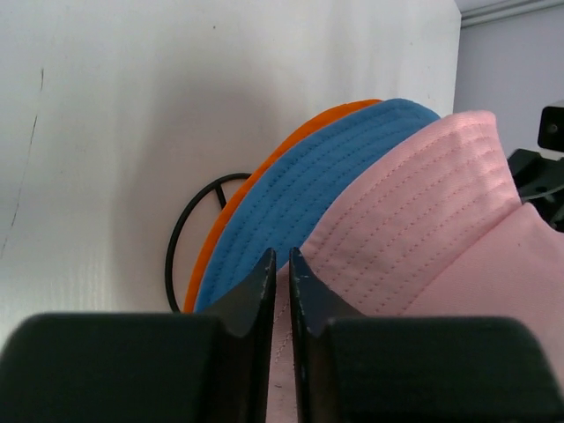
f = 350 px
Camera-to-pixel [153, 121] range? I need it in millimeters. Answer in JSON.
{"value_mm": 224}
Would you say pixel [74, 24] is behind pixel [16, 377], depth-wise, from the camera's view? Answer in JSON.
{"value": true}
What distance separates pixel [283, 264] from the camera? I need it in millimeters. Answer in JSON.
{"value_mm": 137}
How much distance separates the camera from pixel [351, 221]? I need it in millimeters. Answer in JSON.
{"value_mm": 128}
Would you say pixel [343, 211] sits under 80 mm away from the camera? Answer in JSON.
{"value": false}
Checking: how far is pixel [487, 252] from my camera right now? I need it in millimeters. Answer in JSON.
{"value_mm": 129}
